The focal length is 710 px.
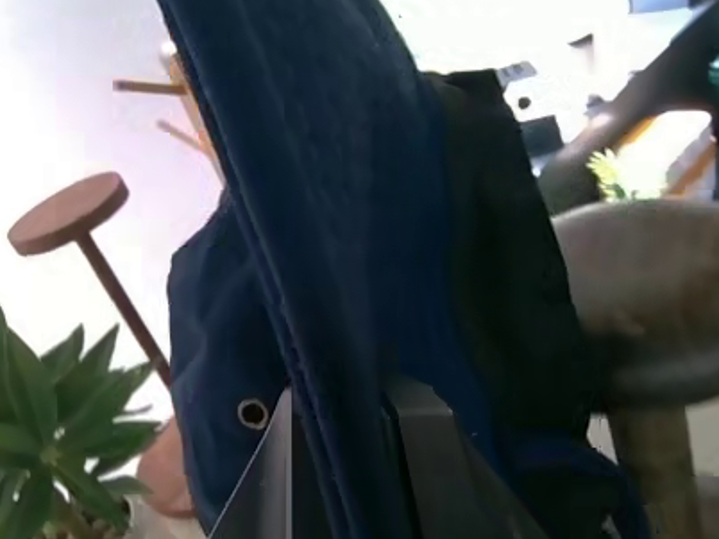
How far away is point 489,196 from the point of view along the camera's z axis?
17.1 cm

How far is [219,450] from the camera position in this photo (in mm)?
126

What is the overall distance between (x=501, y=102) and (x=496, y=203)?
1.06 inches

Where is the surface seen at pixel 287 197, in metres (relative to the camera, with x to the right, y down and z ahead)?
(-0.007, -0.007, 0.068)

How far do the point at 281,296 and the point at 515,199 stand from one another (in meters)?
0.118

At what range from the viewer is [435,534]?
0.063m

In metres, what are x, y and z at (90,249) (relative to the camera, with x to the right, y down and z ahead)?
(-0.235, -0.018, 0.600)

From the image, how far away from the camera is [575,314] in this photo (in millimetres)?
183

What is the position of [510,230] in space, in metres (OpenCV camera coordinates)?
(0.035, -0.009, 0.174)

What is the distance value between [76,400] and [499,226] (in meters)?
0.327

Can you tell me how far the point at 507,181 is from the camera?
6.87 inches

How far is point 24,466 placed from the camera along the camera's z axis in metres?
0.393

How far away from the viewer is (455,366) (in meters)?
0.143

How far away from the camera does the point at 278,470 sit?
0.070m

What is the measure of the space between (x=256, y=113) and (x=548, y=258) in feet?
0.406

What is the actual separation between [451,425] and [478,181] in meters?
0.104

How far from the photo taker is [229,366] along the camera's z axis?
0.128 metres
